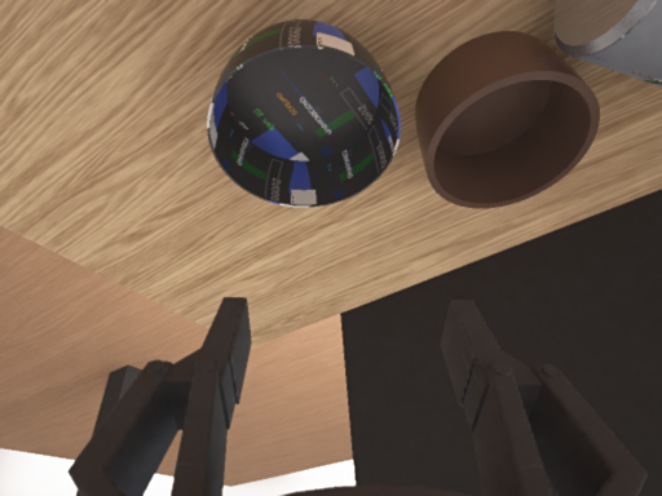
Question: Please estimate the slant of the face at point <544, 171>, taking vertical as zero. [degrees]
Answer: Roughly 1°.

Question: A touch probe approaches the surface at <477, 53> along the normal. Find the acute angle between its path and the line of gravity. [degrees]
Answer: Roughly 86°.

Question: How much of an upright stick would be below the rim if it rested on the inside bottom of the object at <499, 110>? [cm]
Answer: Roughly 4.8 centimetres.

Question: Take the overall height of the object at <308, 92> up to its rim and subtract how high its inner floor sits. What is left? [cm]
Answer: Roughly 4.1 centimetres.

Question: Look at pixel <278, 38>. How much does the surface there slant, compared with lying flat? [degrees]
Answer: Roughly 87°.

